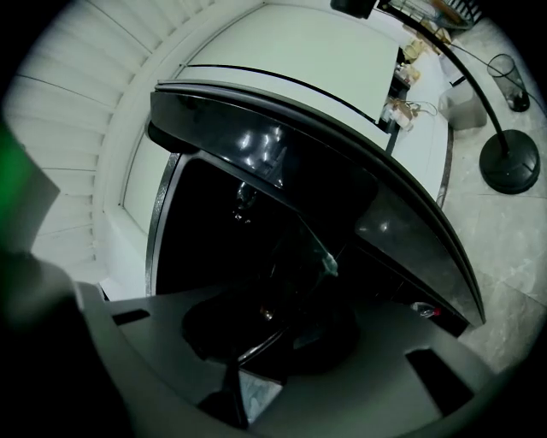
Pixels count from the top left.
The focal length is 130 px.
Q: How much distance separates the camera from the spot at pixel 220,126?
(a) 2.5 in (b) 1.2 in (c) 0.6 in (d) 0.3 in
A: a
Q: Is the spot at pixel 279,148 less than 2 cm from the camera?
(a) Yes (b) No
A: b
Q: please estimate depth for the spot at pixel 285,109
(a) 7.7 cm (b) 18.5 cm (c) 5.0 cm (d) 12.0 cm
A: c
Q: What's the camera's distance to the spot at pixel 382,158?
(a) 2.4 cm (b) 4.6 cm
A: b
